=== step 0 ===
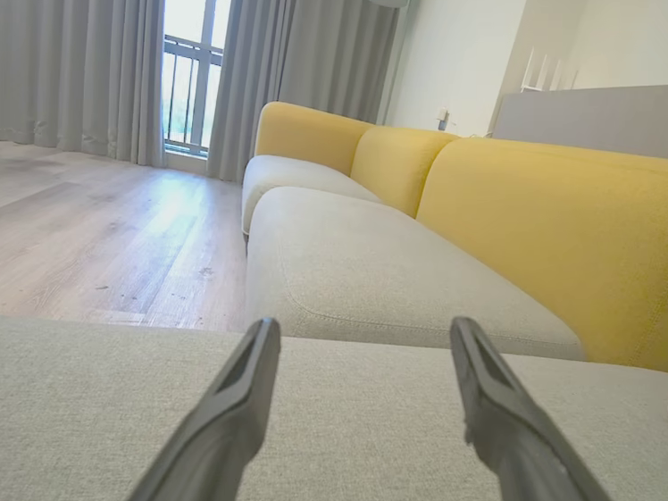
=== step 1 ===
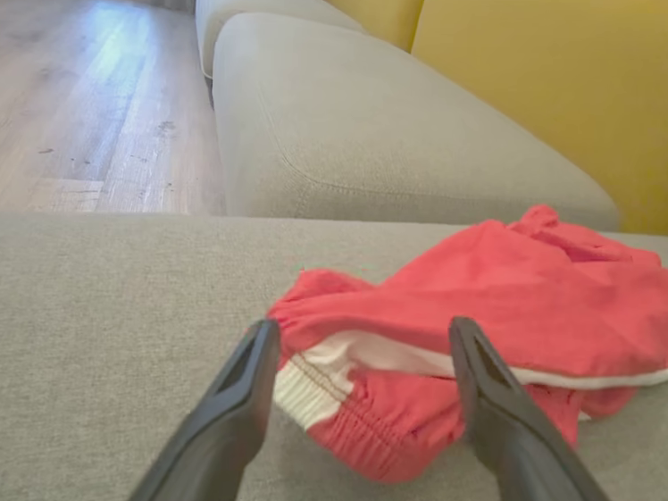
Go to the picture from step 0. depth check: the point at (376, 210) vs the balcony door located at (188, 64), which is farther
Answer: balcony door located at (188, 64)
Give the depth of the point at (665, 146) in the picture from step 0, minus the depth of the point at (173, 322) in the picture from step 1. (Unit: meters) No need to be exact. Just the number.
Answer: 0.8
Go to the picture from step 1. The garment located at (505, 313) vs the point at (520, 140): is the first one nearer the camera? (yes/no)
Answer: yes
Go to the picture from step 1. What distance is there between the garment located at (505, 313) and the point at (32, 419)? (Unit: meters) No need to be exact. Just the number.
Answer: 0.2
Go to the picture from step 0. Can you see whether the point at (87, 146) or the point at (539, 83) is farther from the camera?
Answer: point at (87, 146)
